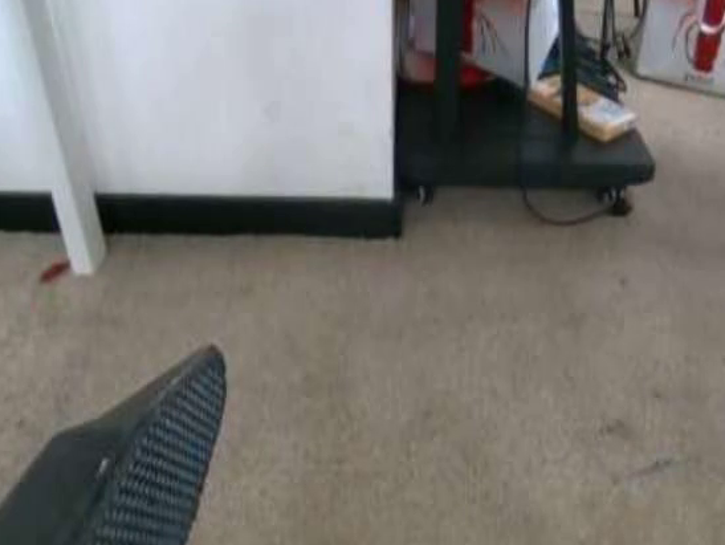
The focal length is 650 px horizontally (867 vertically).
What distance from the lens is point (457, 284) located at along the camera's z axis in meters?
0.885

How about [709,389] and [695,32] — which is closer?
[709,389]

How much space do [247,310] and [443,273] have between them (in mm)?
270

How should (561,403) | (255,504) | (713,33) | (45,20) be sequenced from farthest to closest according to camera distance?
(713,33), (45,20), (561,403), (255,504)

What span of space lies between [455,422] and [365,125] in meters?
0.356

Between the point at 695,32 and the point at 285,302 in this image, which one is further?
the point at 695,32

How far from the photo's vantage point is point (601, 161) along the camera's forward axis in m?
0.978

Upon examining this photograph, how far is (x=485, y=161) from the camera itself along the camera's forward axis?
38.47 inches

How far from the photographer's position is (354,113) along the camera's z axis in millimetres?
899

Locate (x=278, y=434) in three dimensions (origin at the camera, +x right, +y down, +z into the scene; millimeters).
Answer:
(-85, 132, 706)

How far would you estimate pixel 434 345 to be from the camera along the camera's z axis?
79.8cm

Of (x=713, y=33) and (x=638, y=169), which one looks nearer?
(x=638, y=169)

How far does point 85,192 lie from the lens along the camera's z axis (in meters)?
0.906

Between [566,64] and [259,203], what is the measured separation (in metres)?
0.492

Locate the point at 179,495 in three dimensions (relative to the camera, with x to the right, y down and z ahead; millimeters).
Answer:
(-29, 28, 109)

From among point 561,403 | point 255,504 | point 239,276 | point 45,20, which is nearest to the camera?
point 255,504

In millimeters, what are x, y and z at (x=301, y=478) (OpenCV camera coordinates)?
(-58, 158, 664)

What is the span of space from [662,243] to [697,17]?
566 mm

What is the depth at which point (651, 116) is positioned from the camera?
127.7cm

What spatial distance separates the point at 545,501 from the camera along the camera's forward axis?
62.7 cm

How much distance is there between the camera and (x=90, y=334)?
0.836 meters

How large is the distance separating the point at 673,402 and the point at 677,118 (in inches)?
28.59

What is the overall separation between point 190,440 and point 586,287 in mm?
838
